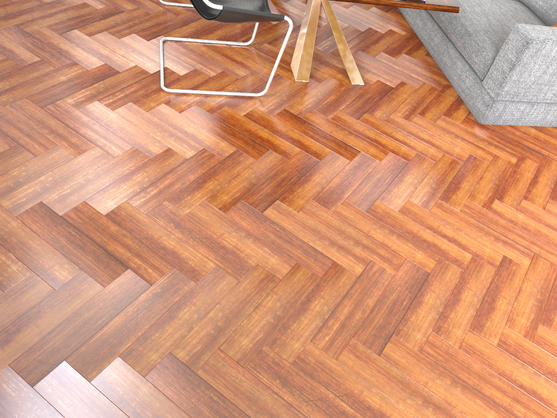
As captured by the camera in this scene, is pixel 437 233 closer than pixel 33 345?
No

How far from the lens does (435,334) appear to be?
2.14 meters

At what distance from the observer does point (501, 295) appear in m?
2.36

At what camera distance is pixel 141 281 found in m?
2.07

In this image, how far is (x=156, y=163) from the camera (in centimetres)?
256

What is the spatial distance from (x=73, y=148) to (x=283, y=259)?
49.6 inches

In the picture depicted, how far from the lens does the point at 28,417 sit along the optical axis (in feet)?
5.37

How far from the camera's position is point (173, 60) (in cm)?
326

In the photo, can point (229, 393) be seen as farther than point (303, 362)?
No

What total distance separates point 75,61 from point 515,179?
9.40 ft

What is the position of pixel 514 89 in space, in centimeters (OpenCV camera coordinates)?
(156, -86, 320)

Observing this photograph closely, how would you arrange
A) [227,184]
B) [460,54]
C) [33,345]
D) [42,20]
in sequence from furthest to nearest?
[460,54] > [42,20] > [227,184] > [33,345]

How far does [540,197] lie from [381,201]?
3.50 feet

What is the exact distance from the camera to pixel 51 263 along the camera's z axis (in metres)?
2.05

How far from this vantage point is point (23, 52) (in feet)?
9.91

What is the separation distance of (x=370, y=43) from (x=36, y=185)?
2.79 metres

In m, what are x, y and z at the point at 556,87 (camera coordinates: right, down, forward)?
(1.87, -0.89, 3.25)

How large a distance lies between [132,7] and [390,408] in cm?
330

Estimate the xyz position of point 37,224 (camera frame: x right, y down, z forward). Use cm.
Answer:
(-108, 2, 217)

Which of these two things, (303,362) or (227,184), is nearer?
(303,362)

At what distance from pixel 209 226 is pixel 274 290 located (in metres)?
0.46

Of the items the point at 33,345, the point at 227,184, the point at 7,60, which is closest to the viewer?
the point at 33,345

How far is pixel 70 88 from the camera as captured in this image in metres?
2.87
